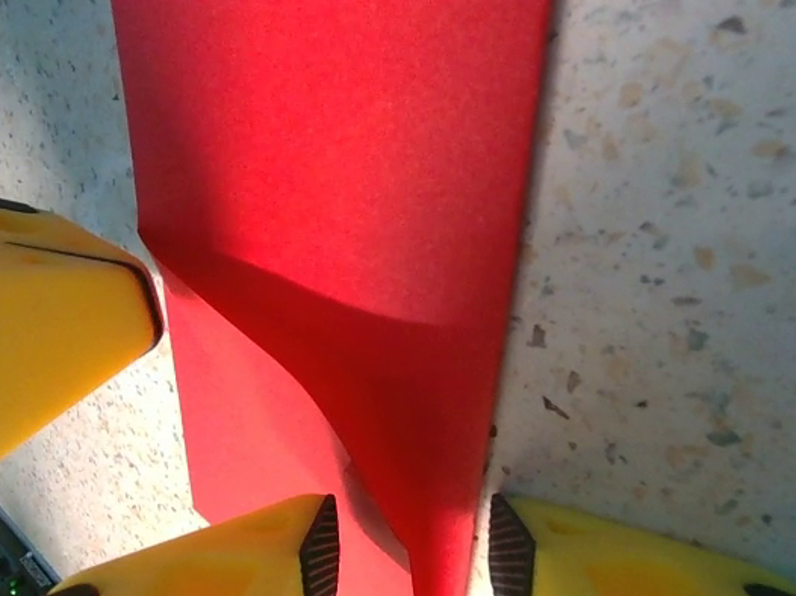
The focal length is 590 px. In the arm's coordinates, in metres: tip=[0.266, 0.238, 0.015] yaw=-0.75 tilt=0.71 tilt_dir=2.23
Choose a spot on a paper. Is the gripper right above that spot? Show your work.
Paper: at (345, 130)
Spot straight below the gripper: (444, 501)
Error right in the image ≈ -0.019 m
Error up in the image ≈ 0.059 m
Image right, in the arm's axes = (cos(yaw), sin(yaw)) = (cos(-0.75), sin(-0.75)) = (0.732, -0.682)
Image up, in the arm's axes = (-sin(yaw), cos(yaw)) = (0.682, 0.732)
Move = error right × image right + error up × image up = -0.019 × (0.732, -0.682) + 0.059 × (0.682, 0.732) = (0.026, 0.056) m
Target = tip + move = (0.266, 0.238) + (0.026, 0.056) = (0.292, 0.294) m
Length of the move = √(0.026² + 0.056²) = 0.062 m
Lined up (within 0.02 m)? 0.062 ≥ 0.02, so no
